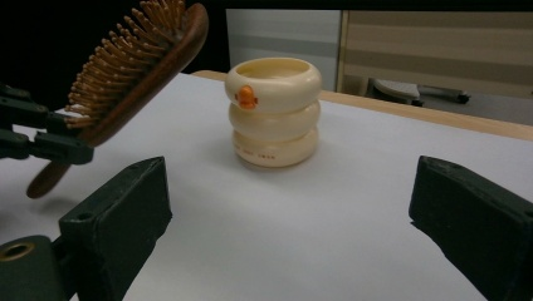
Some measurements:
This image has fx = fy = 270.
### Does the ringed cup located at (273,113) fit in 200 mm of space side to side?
Yes

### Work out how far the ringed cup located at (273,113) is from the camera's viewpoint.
264 mm

